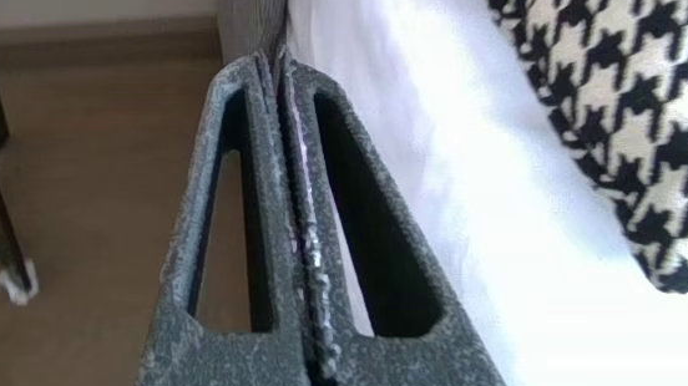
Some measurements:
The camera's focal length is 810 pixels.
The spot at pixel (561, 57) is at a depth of thirty-two centimetres.
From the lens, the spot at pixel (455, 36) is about forty centimetres away.
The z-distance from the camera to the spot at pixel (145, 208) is ninety-seven centimetres.
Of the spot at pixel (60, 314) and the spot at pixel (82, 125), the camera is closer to the spot at pixel (60, 314).
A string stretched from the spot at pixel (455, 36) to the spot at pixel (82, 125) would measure seventy-five centimetres.
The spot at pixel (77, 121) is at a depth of one hundred three centimetres.
